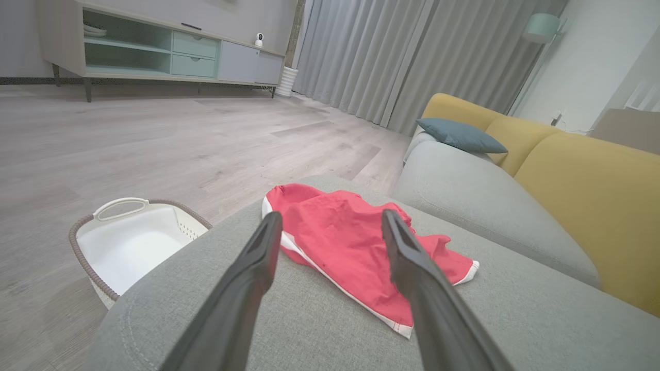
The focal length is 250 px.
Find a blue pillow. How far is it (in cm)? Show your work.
Location: (457, 134)
Endpoints: (417, 119), (506, 152)
Apparent size = √((506 - 417)² + (152 - 119)²) = 95 px
Real size ≈ 65.3 cm
Depth = focal length × real size / apparent size = 250 × 65.3 / 95 = 171.8 cm
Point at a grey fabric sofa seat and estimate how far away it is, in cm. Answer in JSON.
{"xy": [560, 326], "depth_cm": 30.9}
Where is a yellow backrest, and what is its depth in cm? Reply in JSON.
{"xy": [590, 176], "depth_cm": 89.3}
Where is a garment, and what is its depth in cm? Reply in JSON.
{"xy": [333, 242], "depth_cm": 31.1}
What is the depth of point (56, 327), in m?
0.462
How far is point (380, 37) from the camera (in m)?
3.402
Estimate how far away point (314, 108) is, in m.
3.315
